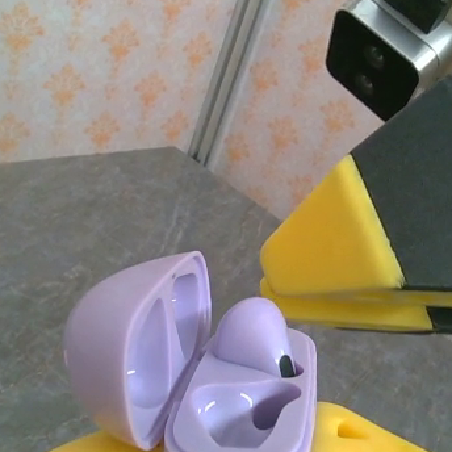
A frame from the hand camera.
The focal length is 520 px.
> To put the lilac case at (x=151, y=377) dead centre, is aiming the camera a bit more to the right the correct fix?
no
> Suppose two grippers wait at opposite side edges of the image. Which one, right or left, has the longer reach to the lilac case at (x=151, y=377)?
right
